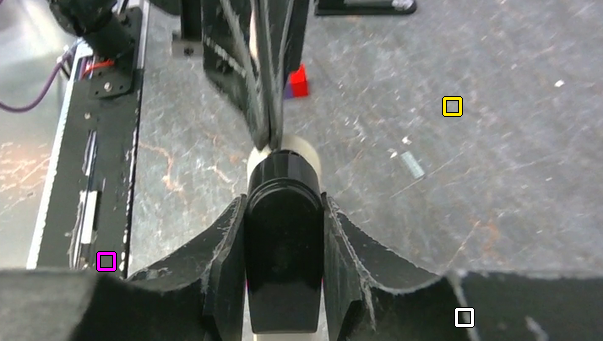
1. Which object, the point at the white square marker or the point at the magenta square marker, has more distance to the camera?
The point at the magenta square marker.
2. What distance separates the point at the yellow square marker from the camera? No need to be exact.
~0.46 m.
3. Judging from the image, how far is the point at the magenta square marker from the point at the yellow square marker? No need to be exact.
~0.46 m.
